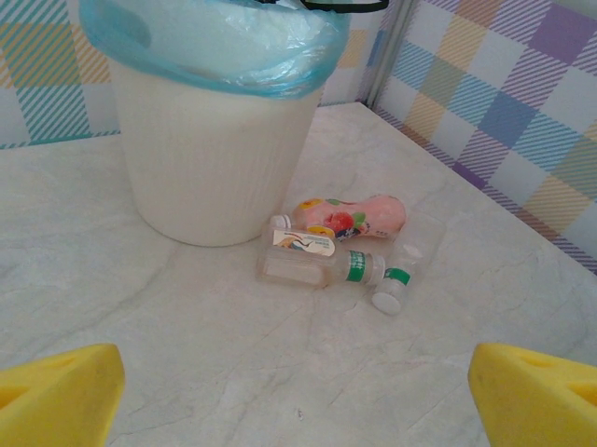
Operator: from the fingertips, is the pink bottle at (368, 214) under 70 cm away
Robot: yes
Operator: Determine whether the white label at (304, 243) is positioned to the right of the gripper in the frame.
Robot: yes
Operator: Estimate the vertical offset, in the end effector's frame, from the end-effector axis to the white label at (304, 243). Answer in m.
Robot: down: 0.145 m
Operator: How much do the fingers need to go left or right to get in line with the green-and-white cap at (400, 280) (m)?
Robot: right: 0.135 m
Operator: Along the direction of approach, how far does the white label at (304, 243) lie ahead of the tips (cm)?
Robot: 32.5 cm
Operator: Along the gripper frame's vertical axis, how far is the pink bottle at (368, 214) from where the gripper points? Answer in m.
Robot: down: 0.143 m
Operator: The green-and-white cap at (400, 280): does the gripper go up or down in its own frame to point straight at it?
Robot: down
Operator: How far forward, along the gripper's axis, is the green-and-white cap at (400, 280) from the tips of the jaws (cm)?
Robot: 31.5 cm
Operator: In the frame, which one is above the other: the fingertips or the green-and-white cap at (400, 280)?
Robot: the green-and-white cap at (400, 280)
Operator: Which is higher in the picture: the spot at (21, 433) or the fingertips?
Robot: the fingertips
